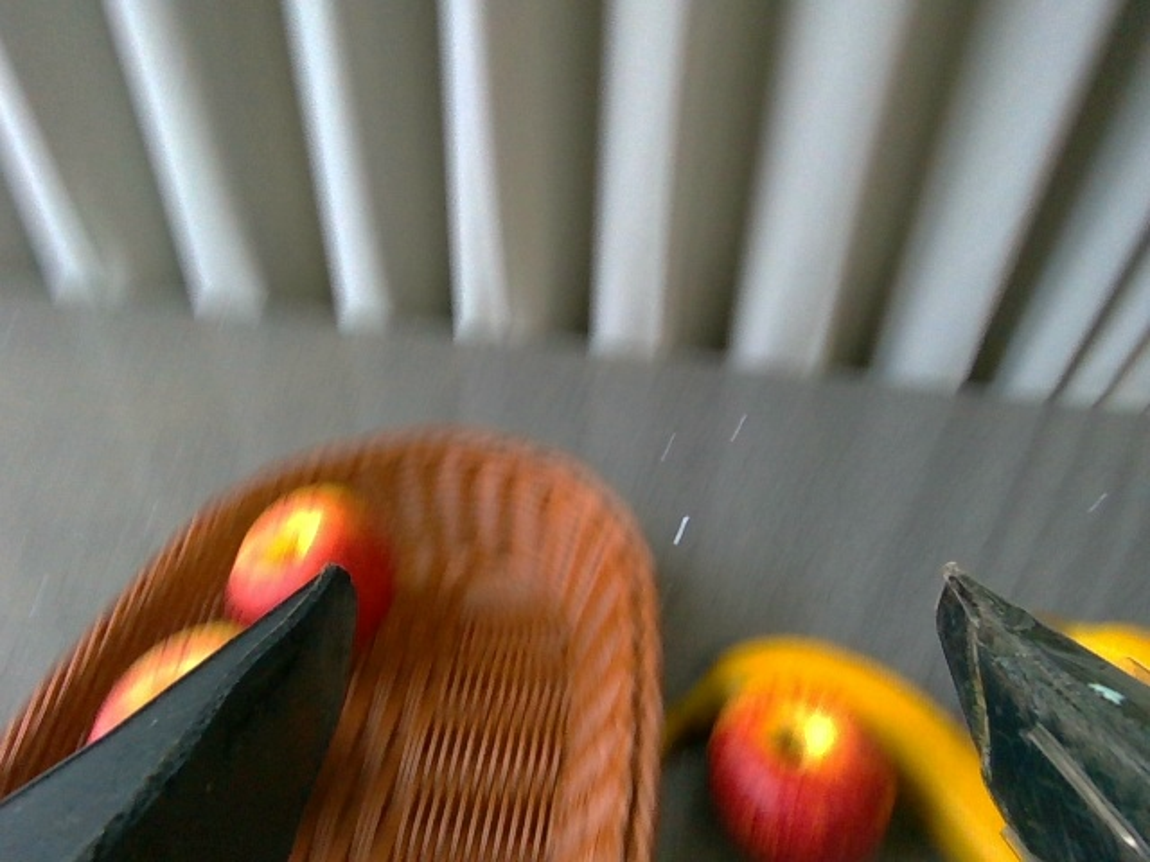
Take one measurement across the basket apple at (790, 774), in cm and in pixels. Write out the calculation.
Actual size ≈ 6.6 cm
Edge pixels: (708, 774), (895, 774)
Size in pixels = 895 - 708 = 187 px
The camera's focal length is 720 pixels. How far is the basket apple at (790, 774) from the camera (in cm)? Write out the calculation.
Depth = focal length · actual size / size in pixels = 720 · 6.6 / 187 = 25.4 cm
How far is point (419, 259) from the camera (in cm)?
63.2
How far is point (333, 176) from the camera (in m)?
0.577
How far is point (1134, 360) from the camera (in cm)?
53.1
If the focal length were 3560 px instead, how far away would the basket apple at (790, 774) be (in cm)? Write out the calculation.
Depth = focal length · actual size / size in pixels = 3560 · 6.6 / 187 = 125.6 cm
